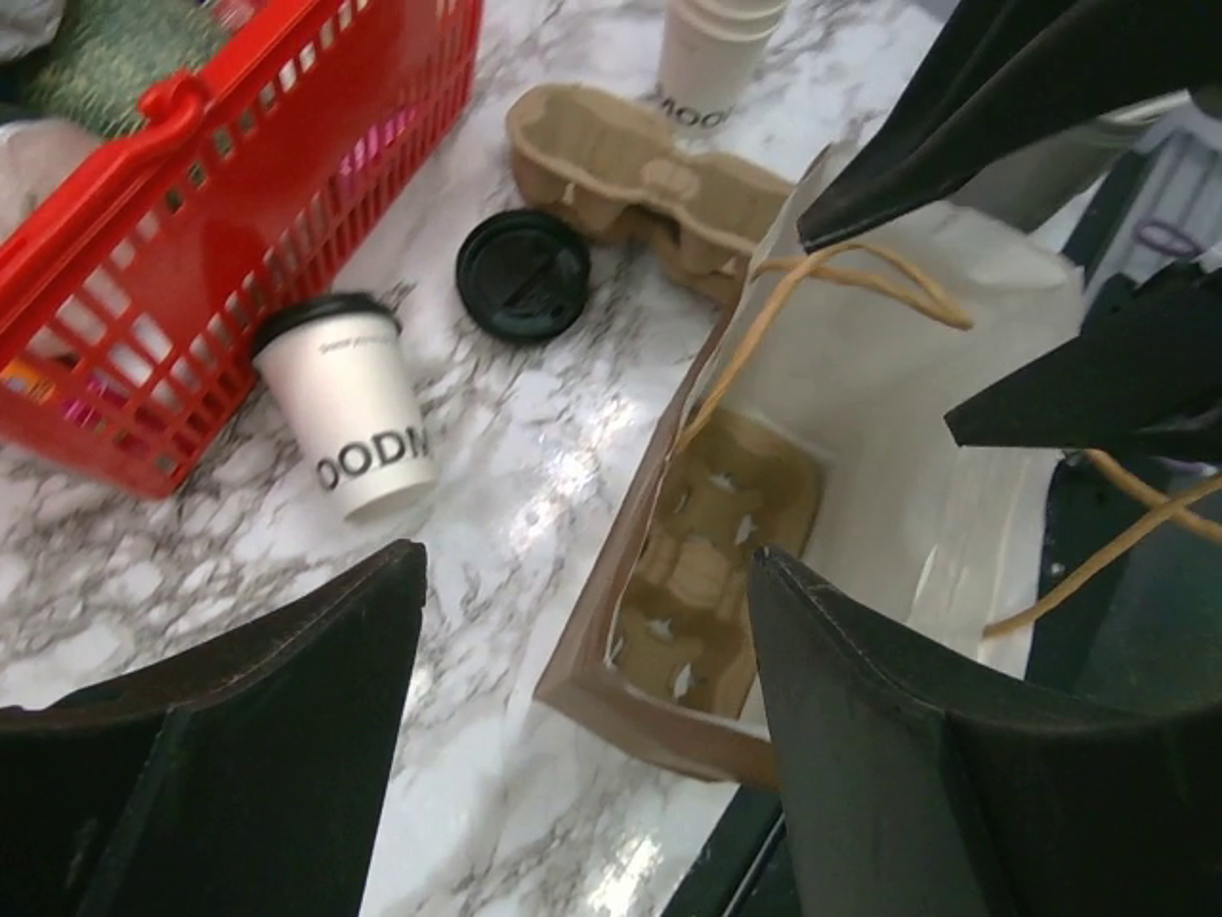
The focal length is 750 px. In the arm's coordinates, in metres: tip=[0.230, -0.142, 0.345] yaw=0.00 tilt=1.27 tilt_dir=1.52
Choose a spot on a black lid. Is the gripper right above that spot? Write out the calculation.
Black lid: at (524, 266)
Going straight down, the gripper lands at: (525, 703)
Offset right in the picture ≈ -0.014 m
Offset up in the picture ≈ 0.290 m
Picture right, in the arm's axes = (cos(yaw), sin(yaw)) = (cos(0.00), sin(0.00)) = (1.000, 0.000)
Picture up, in the arm's axes = (-sin(yaw), cos(yaw)) = (0.000, 1.000)
Move = offset right × picture right + offset up × picture up = -0.014 × (1.000, 0.000) + 0.290 × (0.000, 1.000) = (-0.014, 0.290) m
Target = tip + move = (0.230, -0.142) + (-0.014, 0.290) = (0.216, 0.148) m
Distance to move = √((-0.014)² + 0.290²) = 0.290 m
Lined up (within 0.02 m)? 0.290 ≥ 0.02, so no
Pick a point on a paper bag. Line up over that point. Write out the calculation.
Paper bag: at (927, 530)
Going straight down, the gripper lands at: (525, 703)
Offset right in the picture ≈ 0.151 m
Offset up in the picture ≈ 0.051 m
Picture right, in the arm's axes = (cos(yaw), sin(yaw)) = (cos(0.00), sin(0.00)) = (1.000, 0.000)
Picture up, in the arm's axes = (-sin(yaw), cos(yaw)) = (0.000, 1.000)
Move = offset right × picture right + offset up × picture up = 0.151 × (1.000, 0.000) + 0.051 × (0.000, 1.000) = (0.151, 0.051) m
Target = tip + move = (0.230, -0.142) + (0.151, 0.051) = (0.381, -0.091) m
Distance to move = √(0.151² + 0.051²) = 0.159 m
Lined up to begin with (within 0.02 m)? 0.159 ≥ 0.02, so no
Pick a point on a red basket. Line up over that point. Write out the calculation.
Red basket: at (214, 218)
Going straight down, the gripper lands at: (525, 703)
Offset right in the picture ≈ -0.156 m
Offset up in the picture ≈ 0.195 m
Picture right, in the arm's axes = (cos(yaw), sin(yaw)) = (cos(0.00), sin(0.00)) = (1.000, 0.000)
Picture up, in the arm's axes = (-sin(yaw), cos(yaw)) = (0.000, 1.000)
Move = offset right × picture right + offset up × picture up = -0.156 × (1.000, 0.000) + 0.195 × (0.000, 1.000) = (-0.156, 0.195) m
Target = tip + move = (0.230, -0.142) + (-0.156, 0.195) = (0.074, 0.053) m
Distance to move = √((-0.156)² + 0.195²) = 0.250 m
Lined up to begin with (within 0.02 m)? 0.250 ≥ 0.02, so no
